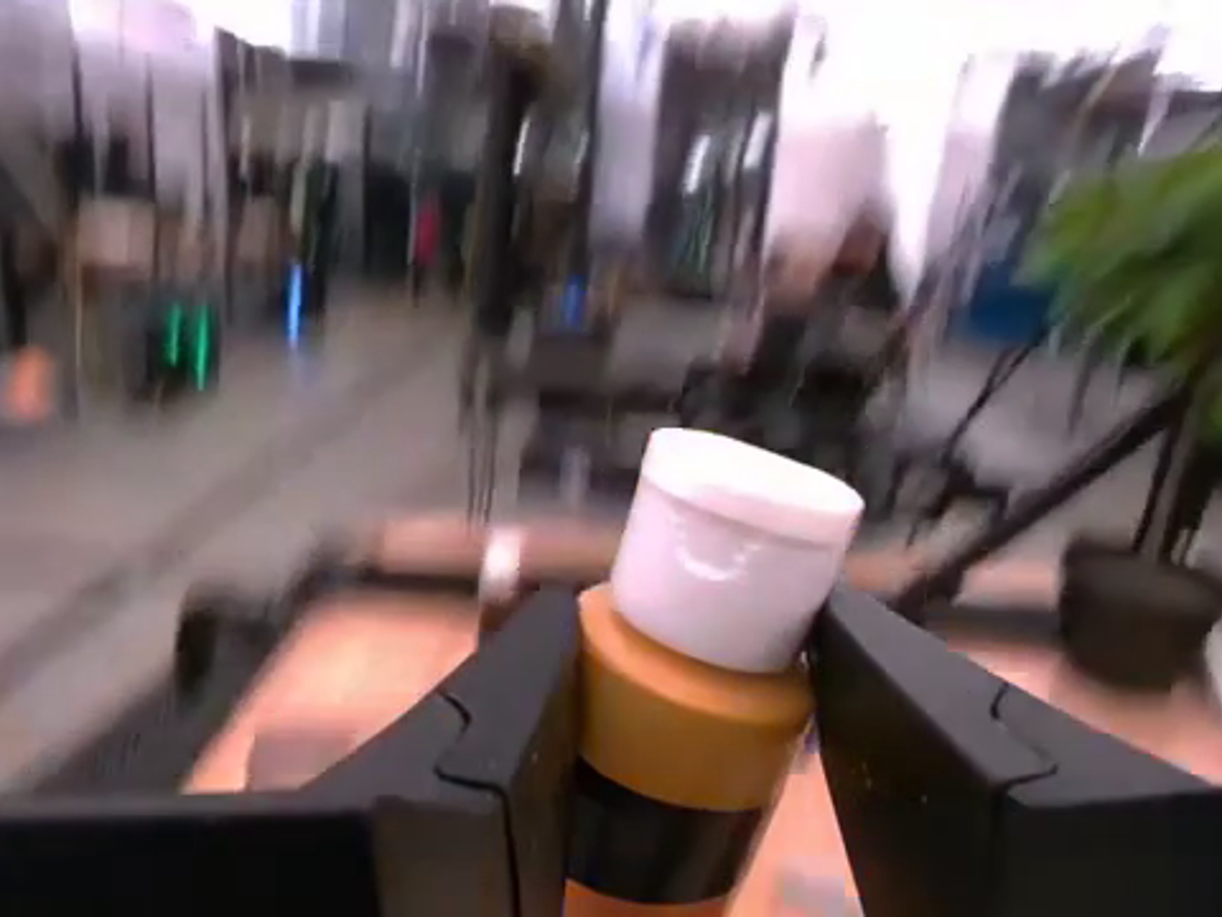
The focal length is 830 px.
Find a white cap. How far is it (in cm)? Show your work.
Position in the image: (734, 551)
Edge pixels: (628, 516), (828, 591)
Size in the image = √((828 − 628)² + (591 − 516)²) = 214 px
True size ≈ 2.4 cm
Distance = focal length × true size ÷ size in the image = 830 × 2.4 ÷ 214 = 9.3 cm
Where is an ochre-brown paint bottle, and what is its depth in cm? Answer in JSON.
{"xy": [683, 719], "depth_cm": 8.6}
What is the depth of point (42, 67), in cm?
380.6
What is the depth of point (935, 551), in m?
0.789
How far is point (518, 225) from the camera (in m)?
1.124
